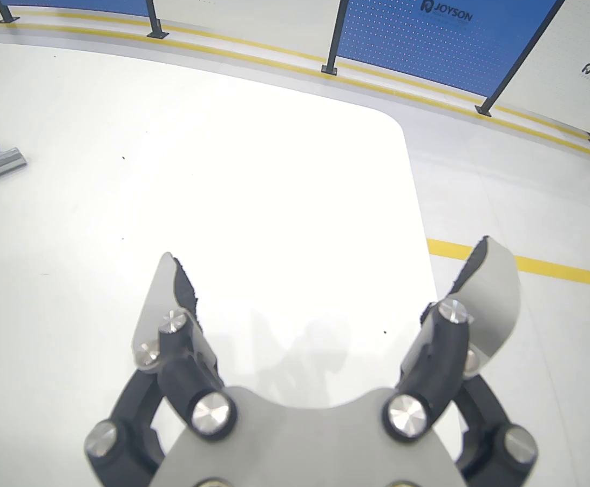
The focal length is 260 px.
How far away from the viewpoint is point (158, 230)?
24.7 cm

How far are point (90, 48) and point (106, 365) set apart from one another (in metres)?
2.739

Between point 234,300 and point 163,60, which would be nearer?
point 234,300

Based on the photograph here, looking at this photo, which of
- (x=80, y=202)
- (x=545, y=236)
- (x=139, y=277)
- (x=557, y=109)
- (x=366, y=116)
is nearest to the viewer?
(x=139, y=277)

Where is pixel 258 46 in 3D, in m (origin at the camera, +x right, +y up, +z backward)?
(-0.319, 1.700, -2.180)

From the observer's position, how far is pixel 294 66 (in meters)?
2.091

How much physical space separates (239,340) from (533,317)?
1.496 meters

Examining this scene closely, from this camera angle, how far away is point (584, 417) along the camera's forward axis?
86.9 centimetres

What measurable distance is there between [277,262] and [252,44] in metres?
2.607

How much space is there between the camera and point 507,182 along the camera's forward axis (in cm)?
161.7

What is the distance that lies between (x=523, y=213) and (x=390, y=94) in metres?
1.366

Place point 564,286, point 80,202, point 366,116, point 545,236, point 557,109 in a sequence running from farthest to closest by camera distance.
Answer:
point 557,109
point 545,236
point 564,286
point 366,116
point 80,202

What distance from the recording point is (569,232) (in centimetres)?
143.3

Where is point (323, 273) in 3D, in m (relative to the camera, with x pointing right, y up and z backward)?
(0.027, -0.029, -0.247)

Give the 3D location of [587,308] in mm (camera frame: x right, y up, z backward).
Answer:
(1522, -340, -1157)

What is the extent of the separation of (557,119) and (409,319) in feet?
9.917

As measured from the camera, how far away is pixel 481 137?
6.125ft

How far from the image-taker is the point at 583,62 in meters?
1.597

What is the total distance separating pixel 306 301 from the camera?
23.0 centimetres

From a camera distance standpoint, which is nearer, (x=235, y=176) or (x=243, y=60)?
(x=235, y=176)

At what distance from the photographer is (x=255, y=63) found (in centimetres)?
204.8

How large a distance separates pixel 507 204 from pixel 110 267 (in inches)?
77.74

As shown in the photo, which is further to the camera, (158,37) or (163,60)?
(158,37)
